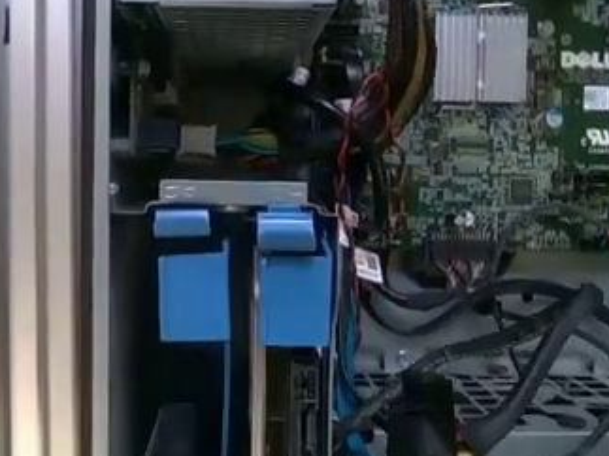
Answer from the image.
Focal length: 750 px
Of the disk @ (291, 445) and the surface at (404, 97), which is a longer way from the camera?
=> The surface at (404, 97).
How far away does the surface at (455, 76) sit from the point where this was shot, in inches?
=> ~14.1 in.
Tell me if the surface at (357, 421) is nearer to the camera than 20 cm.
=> No.
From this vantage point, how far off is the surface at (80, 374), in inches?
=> ~14.5 in.
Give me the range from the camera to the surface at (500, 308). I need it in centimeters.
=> ~37.4 cm.
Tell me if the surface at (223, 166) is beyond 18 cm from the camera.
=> Yes.
